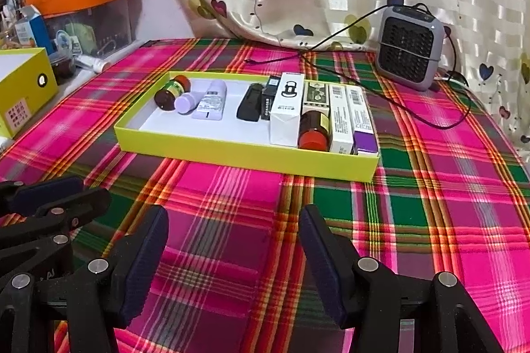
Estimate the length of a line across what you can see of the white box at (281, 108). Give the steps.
Actual size: about 3.0 cm
Edge pixels: (271, 107), (301, 110)
Size in pixels = sqrt((301 - 271)^2 + (110 - 107)^2) = 30 px
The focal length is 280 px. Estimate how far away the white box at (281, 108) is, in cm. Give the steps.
Depth = focal length * actual size / size in pixels = 280 * 3.0 / 30 = 28.0 cm
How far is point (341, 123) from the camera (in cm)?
27.7
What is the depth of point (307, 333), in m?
0.15
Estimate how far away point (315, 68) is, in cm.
48.2
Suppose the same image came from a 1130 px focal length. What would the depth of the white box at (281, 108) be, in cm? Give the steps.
Depth = focal length * actual size / size in pixels = 1130 * 3.0 / 30 = 113.0 cm
